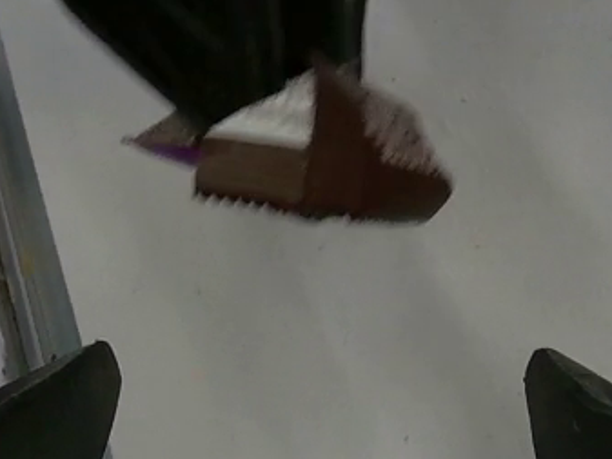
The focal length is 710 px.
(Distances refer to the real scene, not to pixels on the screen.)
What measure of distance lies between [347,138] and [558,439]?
75 millimetres

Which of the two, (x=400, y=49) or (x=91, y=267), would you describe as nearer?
(x=400, y=49)

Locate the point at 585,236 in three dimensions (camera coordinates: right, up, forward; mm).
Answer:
(115, -3, 285)

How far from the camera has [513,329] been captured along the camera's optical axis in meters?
0.283

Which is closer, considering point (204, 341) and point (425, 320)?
point (425, 320)

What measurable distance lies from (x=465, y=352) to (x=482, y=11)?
163 millimetres

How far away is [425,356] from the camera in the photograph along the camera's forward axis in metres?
0.294

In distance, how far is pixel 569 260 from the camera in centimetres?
28.4

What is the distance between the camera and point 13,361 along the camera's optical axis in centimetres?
38.5

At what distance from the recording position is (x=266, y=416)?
0.313m

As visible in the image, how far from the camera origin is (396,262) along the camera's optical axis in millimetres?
314

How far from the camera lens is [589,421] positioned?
0.357 feet

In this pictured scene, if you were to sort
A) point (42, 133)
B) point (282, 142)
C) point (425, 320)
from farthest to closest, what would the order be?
point (42, 133), point (425, 320), point (282, 142)

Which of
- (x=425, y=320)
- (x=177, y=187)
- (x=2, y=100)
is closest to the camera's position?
(x=425, y=320)

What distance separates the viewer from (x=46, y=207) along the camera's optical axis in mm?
408

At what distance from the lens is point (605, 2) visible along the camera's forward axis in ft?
1.038

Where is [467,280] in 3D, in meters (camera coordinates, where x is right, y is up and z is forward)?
(0.069, -0.022, 0.298)

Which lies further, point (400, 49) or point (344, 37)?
point (400, 49)

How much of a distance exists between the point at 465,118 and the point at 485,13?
0.055 meters

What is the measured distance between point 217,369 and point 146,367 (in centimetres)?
3.9

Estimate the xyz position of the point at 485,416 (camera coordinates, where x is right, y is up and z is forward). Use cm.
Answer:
(7.2, -7.5, 27.6)

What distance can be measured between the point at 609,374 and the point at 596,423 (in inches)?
6.92

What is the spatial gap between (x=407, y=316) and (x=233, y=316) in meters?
0.085
